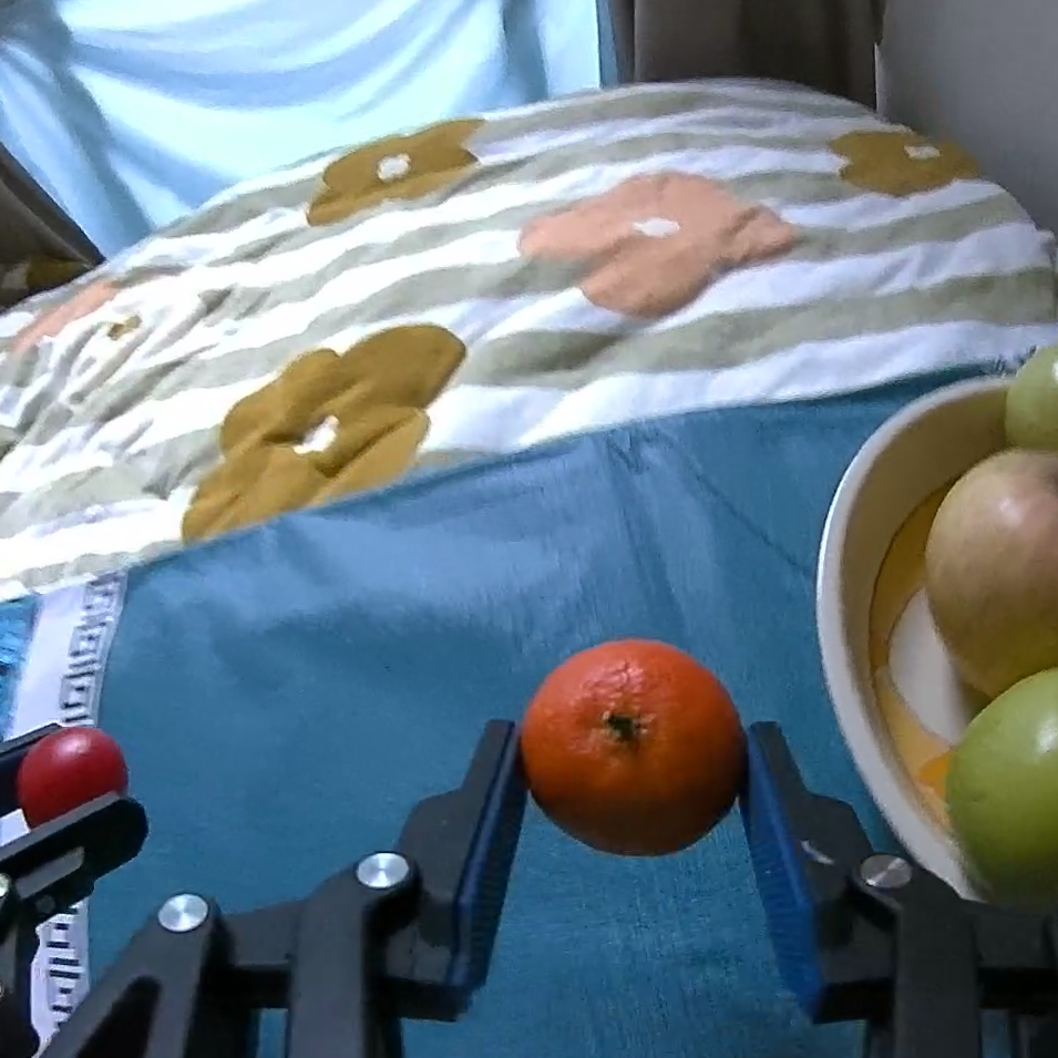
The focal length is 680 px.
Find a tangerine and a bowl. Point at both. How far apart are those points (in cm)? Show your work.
Tangerine: pixel (634, 746), depth: about 10.3 cm
Bowl: pixel (899, 696), depth: about 18.1 cm
Offset across the image: about 7.6 cm
Depth offset = 18.1 - 10.3 = 7.8 cm
Straight-line distance = sqrt(offset across the image^2 + depth offset^2) = sqrt(7.6^2 + 7.8^2) = 10.9 cm
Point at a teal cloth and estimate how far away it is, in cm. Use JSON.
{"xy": [307, 671], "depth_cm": 21.0}
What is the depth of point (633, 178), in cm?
73.6
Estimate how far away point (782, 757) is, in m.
0.10
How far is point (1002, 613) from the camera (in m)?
0.14
